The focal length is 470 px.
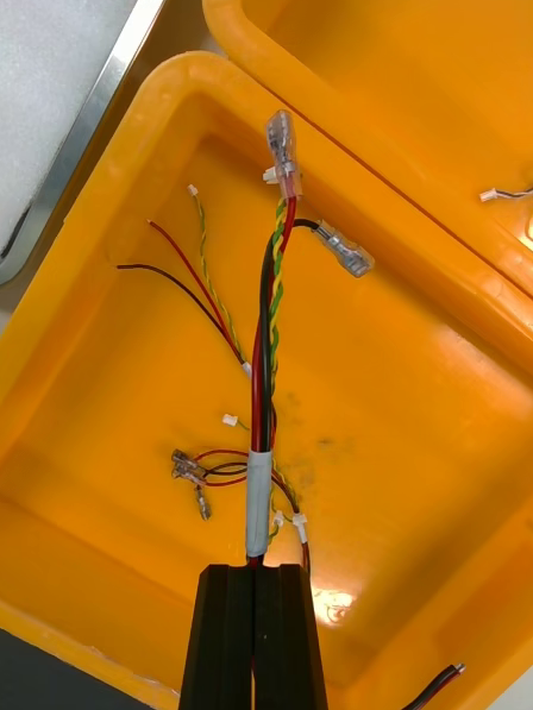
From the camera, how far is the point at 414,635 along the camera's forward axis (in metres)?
0.333

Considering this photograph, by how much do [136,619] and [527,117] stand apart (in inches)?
14.65

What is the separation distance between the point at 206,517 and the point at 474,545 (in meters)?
0.184

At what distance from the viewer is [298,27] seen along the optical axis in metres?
0.237

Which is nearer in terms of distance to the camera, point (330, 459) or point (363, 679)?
point (330, 459)

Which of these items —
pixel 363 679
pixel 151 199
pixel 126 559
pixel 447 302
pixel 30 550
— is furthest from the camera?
pixel 363 679

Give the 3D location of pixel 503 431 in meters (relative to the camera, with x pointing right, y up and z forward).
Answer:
(0.151, -0.048, 0.301)

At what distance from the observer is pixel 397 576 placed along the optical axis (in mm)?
328

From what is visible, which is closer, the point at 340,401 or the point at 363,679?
the point at 340,401

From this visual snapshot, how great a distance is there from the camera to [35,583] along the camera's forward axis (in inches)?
10.75

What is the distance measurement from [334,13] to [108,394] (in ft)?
0.797

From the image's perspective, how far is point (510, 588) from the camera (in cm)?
29.1

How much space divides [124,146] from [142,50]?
0.086m

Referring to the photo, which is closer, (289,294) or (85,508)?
(289,294)

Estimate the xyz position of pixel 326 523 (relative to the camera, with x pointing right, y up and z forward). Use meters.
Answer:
(0.040, -0.113, 0.315)

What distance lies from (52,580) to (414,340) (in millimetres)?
262

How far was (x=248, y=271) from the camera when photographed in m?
0.269

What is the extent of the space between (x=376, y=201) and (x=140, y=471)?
215mm

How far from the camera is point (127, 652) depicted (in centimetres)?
27.4

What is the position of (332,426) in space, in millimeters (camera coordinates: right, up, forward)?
(41, -45, 296)

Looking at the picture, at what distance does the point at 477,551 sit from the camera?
0.324 m

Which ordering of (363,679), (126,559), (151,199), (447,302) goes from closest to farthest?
(151,199) < (447,302) < (126,559) < (363,679)

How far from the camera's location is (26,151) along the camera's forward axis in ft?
0.801
